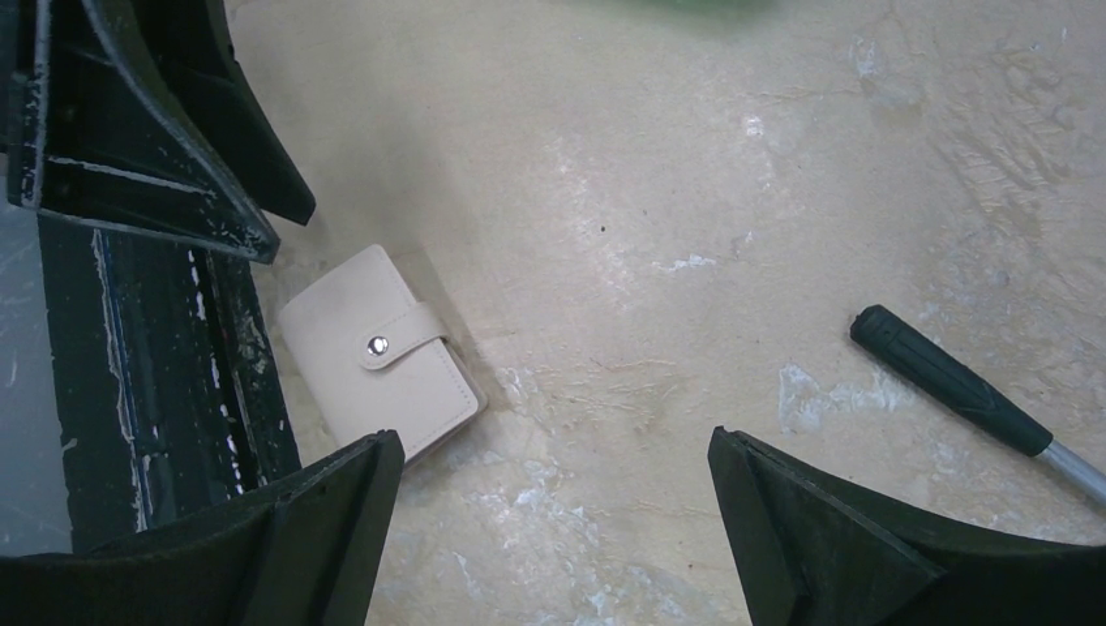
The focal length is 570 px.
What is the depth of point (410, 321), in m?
0.280
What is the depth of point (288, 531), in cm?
8.7
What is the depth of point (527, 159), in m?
0.314
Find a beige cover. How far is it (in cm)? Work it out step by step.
Location: (401, 390)
Opposite edges: (315, 401), (440, 323)
Size in the image = sqrt((440 - 315)^2 + (401 - 323)^2) = 147 px
Actual size ≈ 7.5 cm
Distance from the camera = focal length * actual size / size in the image = 570 * 7.5 / 147 = 29.1 cm
